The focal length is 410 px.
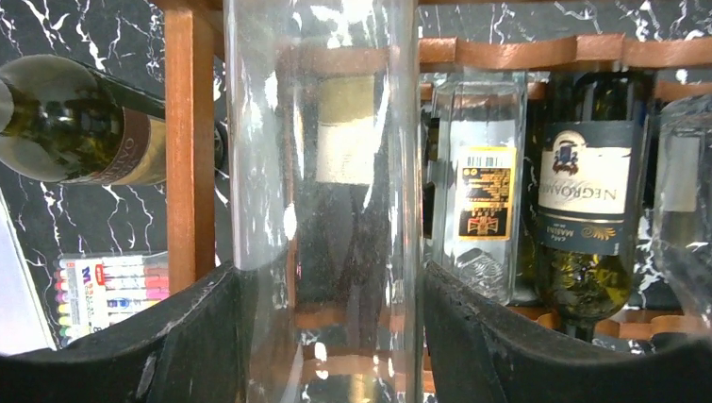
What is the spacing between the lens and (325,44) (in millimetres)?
111

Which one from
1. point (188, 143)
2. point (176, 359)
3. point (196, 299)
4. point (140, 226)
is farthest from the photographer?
point (140, 226)

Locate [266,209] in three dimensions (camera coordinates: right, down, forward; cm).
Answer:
(-2.6, 0.2, 11.5)

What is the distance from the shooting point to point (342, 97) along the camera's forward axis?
0.113 metres

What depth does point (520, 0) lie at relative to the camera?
16.7 cm

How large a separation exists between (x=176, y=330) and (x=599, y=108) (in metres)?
0.330

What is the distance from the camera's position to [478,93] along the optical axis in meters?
0.315

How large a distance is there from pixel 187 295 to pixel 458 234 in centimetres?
25.5

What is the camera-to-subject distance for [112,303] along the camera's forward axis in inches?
16.07

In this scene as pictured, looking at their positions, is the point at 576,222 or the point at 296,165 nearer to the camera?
the point at 296,165

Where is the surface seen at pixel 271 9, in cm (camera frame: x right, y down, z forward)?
(-2.3, -5.2, 11.0)

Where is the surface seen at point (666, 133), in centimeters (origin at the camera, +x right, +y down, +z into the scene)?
(26.9, -5.9, 35.9)

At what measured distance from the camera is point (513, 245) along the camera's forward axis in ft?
1.083

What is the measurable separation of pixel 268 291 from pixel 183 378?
53mm

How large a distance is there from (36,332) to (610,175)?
22.64 inches

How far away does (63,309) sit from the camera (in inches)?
16.38

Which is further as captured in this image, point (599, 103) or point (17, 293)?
point (17, 293)

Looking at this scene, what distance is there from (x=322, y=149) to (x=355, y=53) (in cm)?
2.7

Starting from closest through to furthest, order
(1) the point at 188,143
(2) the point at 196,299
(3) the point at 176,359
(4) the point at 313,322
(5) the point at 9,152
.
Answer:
(3) the point at 176,359, (2) the point at 196,299, (4) the point at 313,322, (1) the point at 188,143, (5) the point at 9,152

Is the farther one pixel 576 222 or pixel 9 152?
pixel 576 222

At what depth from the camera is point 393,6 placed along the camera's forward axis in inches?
4.40

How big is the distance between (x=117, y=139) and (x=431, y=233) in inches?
9.65

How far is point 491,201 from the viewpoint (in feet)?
1.044
